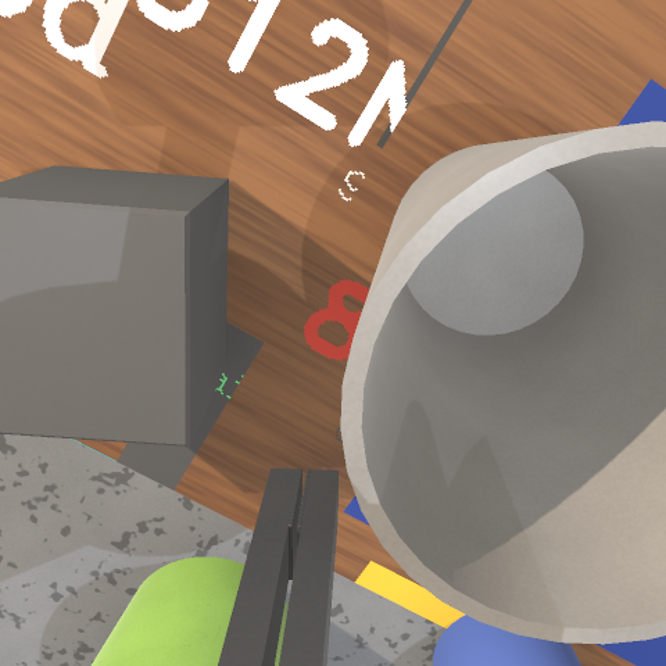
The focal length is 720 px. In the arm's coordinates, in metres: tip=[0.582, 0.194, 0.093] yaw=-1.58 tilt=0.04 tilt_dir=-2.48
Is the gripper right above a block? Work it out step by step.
Block: at (99, 303)
Spot straight below the gripper: (322, 339)
Offset right in the image ≈ -0.045 m
Offset up in the image ≈ 0.026 m
Image right, in the arm's axes = (cos(yaw), sin(yaw)) = (cos(-1.58), sin(-1.58)) = (-0.009, -1.000)
Image up, in the arm's axes = (-sin(yaw), cos(yaw)) = (1.000, -0.009)
Move = offset right × image right + offset up × image up = -0.045 × (-0.009, -1.000) + 0.026 × (1.000, -0.009) = (0.026, 0.045) m
New position = tip + move = (0.582, 0.194) + (0.026, 0.045) = (0.608, 0.239) m
Distance to move = √(0.026² + 0.045²) = 0.052 m
Lined up (within 0.02 m)? 0.052 ≥ 0.02, so no
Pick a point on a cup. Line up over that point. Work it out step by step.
Cup: at (626, 378)
Spot straight below the gripper: (322, 339)
Offset right in the image ≈ 0.071 m
Offset up in the image ≈ 0.010 m, after correcting for the viewing angle (in raw pixels, the point is below the landing spot)
Image right, in the arm's axes = (cos(yaw), sin(yaw)) = (cos(-1.58), sin(-1.58)) = (-0.009, -1.000)
Image up, in the arm's axes = (-sin(yaw), cos(yaw)) = (1.000, -0.009)
Move = offset right × image right + offset up × image up = 0.071 × (-0.009, -1.000) + 0.010 × (1.000, -0.009) = (0.009, -0.071) m
New position = tip + move = (0.582, 0.194) + (0.009, -0.071) = (0.591, 0.123) m
Distance to move = √(0.009² + (-0.071)²) = 0.072 m
Already lined up (within 0.02 m)? 0.072 ≥ 0.02, so no
